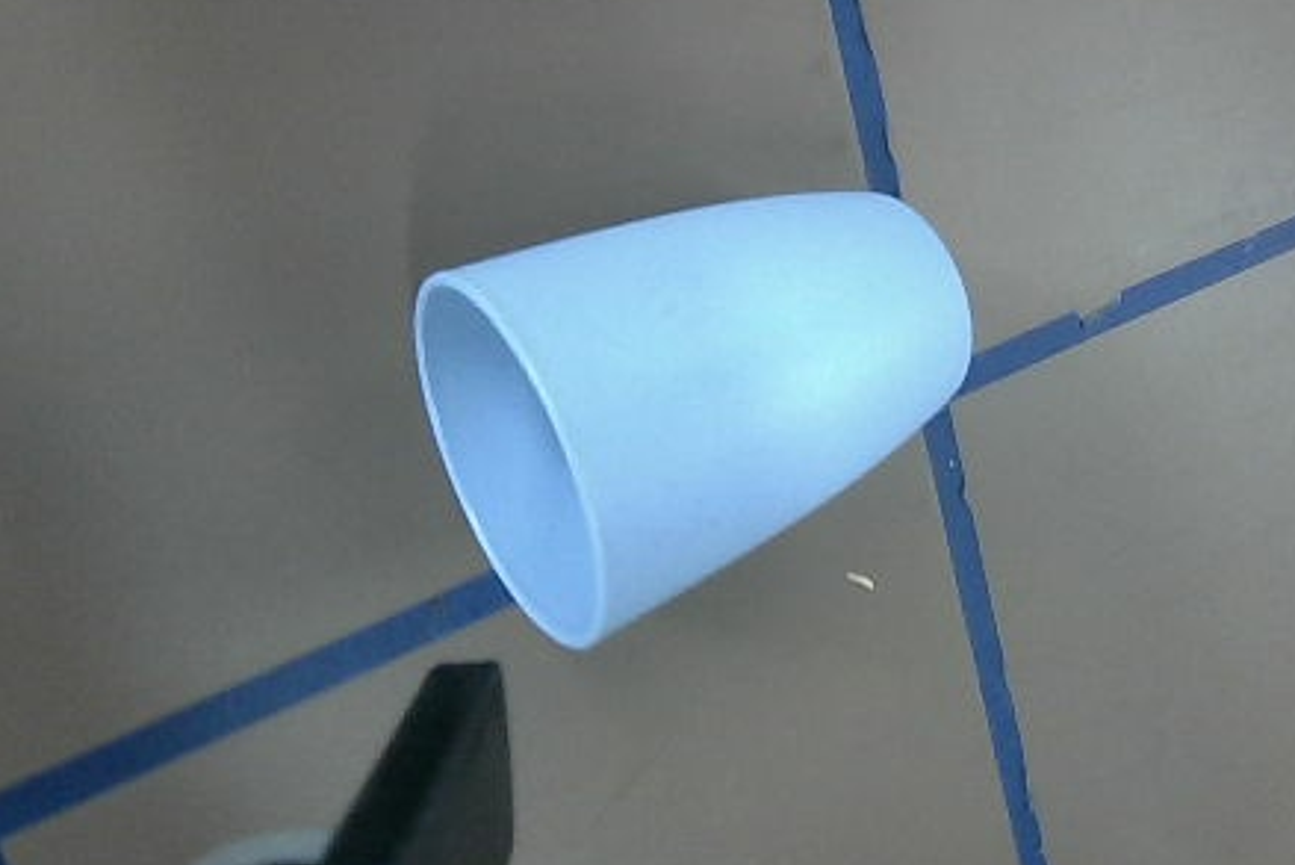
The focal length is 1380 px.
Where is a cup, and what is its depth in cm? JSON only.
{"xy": [656, 388], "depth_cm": 25.2}
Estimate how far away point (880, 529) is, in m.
0.372
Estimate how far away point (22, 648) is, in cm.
27.1
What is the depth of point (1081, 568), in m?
0.410
